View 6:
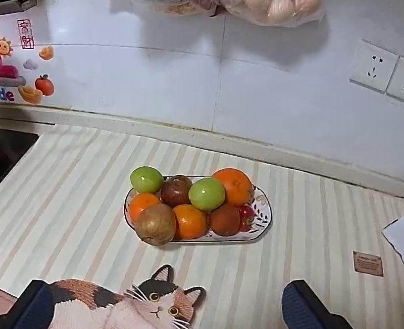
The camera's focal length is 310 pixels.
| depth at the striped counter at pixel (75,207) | 55.7 cm |
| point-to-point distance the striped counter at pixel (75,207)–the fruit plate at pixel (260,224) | 36.0 cm |
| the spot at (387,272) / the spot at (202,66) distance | 57.3 cm |
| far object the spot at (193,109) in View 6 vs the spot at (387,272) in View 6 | the spot at (193,109) in View 6 |
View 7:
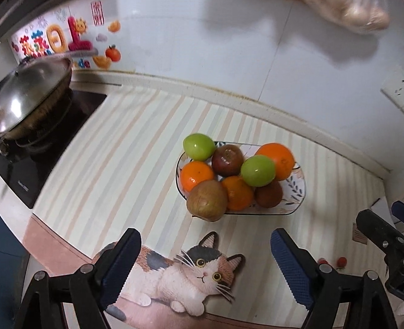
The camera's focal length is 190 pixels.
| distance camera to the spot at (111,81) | 52.5 cm |
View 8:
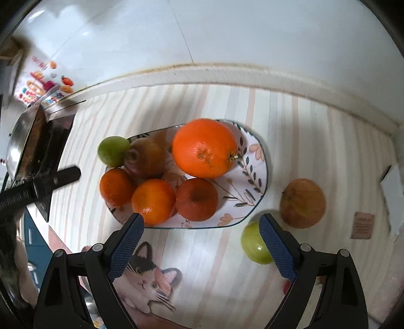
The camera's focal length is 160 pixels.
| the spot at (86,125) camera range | 35.8 cm |
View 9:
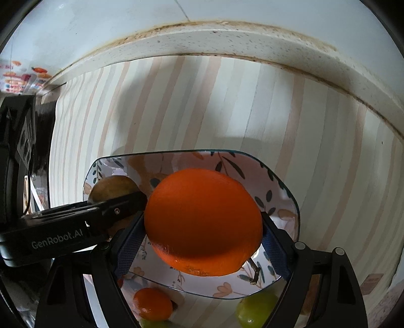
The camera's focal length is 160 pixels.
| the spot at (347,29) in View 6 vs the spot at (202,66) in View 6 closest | the spot at (347,29) in View 6 |
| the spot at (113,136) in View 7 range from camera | 42.3 cm |
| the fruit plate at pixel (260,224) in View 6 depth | 55.3 cm |
